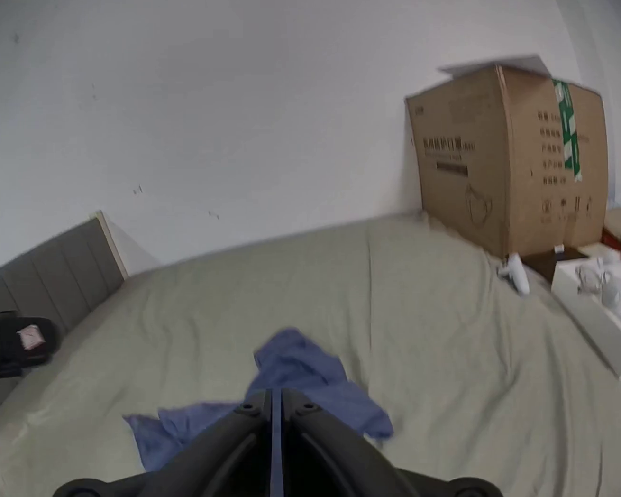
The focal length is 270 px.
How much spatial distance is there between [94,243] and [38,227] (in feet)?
2.184

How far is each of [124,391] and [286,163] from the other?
3.259 feet

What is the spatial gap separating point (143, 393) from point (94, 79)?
1.429 meters

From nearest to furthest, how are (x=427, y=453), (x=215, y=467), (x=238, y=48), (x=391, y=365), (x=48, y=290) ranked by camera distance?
(x=215, y=467)
(x=427, y=453)
(x=391, y=365)
(x=48, y=290)
(x=238, y=48)

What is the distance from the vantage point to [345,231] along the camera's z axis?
105.7 centimetres

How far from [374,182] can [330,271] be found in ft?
1.900

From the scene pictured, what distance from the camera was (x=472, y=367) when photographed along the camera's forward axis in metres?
0.346

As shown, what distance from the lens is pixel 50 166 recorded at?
3.200 feet

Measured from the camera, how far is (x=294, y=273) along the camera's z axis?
782mm

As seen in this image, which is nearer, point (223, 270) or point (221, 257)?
point (223, 270)

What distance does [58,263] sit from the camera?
742mm

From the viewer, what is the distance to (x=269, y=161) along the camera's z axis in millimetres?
1098

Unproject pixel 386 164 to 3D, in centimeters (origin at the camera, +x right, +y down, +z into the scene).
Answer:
(33.5, -36.9, 112.6)

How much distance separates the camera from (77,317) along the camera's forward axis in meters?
0.780

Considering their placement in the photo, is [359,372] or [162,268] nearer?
[359,372]

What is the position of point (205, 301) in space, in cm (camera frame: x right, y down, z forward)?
(-30.1, 15.0, 72.5)

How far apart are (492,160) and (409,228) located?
414 millimetres

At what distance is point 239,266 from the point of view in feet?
3.048

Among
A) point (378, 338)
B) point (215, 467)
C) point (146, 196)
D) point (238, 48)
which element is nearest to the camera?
point (215, 467)

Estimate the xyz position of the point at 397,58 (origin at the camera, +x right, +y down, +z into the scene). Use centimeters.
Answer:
(39.8, -83.1, 96.6)

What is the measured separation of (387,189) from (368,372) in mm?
932

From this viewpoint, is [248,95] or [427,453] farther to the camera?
[248,95]

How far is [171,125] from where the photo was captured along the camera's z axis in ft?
3.307
